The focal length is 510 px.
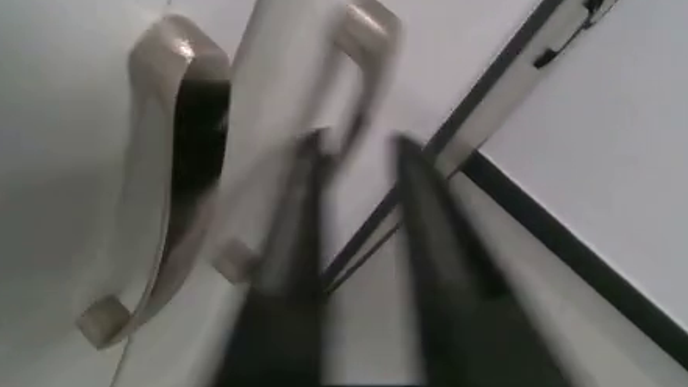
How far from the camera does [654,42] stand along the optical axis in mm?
790

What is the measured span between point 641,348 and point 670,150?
0.32 m

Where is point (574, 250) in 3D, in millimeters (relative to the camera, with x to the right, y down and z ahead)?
(367, 90, 836)

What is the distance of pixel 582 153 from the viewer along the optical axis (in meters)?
0.87

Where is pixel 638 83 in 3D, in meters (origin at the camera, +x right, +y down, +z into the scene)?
(0.473, -0.178, 0.829)

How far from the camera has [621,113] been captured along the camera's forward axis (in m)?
0.85

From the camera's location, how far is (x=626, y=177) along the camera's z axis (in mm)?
867

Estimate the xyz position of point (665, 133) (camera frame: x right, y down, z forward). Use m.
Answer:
(0.514, -0.097, 0.833)

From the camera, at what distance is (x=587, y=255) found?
0.83m

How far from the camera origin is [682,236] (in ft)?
2.65

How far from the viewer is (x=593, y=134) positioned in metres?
0.87

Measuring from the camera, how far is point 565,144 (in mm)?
874

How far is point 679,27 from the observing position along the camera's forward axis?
30.43 inches
